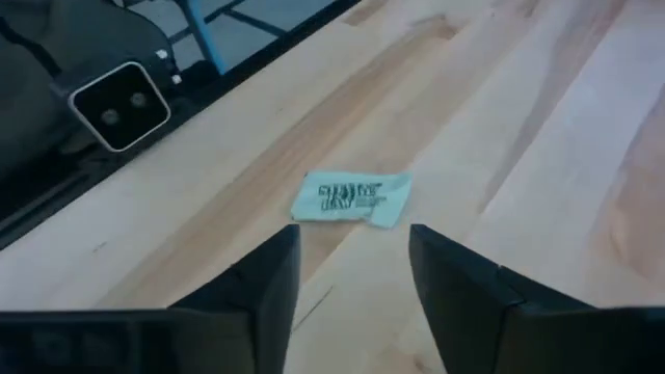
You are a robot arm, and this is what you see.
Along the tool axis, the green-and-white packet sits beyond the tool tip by 0.07 metres.
